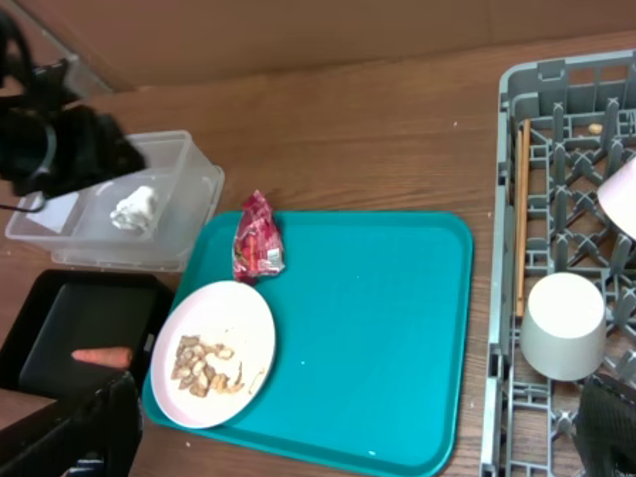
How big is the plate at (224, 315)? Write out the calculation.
Real size ~ 18.5 cm
Opposite edges: (176, 422), (250, 288)
Size in pixels = sqrt((250 - 176)**2 + (422 - 288)**2) = 153 px
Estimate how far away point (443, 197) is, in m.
0.604
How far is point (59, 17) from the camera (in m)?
0.877
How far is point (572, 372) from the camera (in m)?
0.393
